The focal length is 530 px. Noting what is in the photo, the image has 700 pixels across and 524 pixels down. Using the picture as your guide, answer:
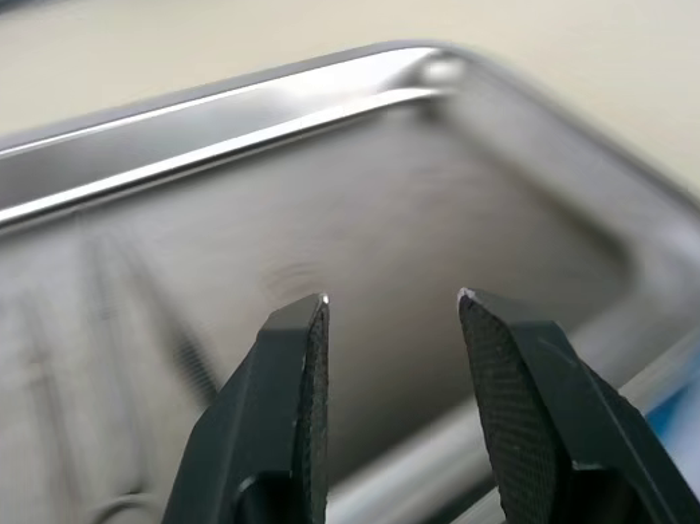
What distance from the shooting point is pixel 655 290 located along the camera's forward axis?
7.05 inches

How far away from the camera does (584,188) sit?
0.221m

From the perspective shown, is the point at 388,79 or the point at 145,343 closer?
the point at 145,343

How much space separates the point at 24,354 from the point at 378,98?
18.6cm

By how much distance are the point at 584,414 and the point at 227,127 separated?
196 mm

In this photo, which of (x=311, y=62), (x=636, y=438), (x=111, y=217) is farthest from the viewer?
(x=311, y=62)

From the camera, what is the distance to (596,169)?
219mm

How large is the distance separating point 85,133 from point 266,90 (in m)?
0.076

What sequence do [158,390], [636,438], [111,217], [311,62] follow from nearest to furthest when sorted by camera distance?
1. [636,438]
2. [158,390]
3. [111,217]
4. [311,62]

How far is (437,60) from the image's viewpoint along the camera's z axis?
26.2 cm

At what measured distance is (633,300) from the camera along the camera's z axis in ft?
0.577

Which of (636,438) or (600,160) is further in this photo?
(600,160)

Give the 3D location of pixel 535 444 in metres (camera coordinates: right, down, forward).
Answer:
(0.024, 0.023, 0.067)

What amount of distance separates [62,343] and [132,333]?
0.83 inches

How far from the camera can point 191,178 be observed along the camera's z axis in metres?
0.224

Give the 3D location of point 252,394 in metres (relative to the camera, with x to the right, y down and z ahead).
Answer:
(-0.012, 0.017, 0.067)

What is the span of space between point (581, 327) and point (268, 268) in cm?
10.6

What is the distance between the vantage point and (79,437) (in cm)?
14.3

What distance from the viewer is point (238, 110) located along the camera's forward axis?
0.224m

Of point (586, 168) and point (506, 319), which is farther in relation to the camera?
point (586, 168)

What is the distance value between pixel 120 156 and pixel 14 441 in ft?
0.366

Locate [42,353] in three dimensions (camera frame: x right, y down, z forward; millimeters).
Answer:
(-94, 28, 160)

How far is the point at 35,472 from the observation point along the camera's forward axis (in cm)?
13.7
